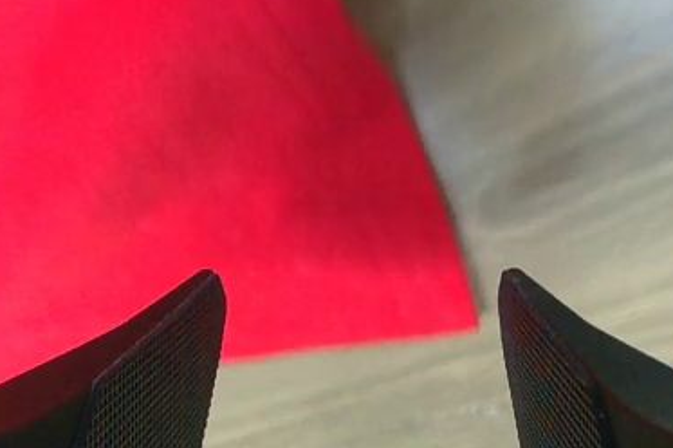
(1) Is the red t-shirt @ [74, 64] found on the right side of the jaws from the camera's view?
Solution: nope
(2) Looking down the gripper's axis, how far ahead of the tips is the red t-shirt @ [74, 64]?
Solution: 4.1 centimetres
